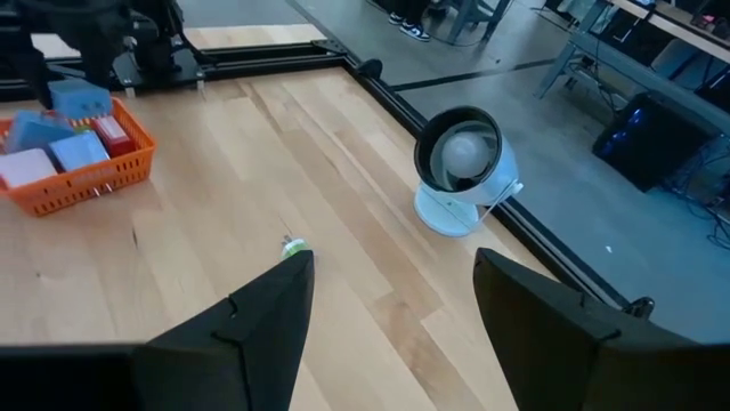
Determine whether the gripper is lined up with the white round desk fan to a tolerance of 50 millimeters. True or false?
False.

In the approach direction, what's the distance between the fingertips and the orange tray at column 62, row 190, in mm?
282

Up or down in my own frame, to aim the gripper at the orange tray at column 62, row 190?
down

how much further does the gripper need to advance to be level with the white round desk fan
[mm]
354

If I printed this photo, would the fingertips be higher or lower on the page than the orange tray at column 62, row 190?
Lower.

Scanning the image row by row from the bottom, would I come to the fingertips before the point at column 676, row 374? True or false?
False.

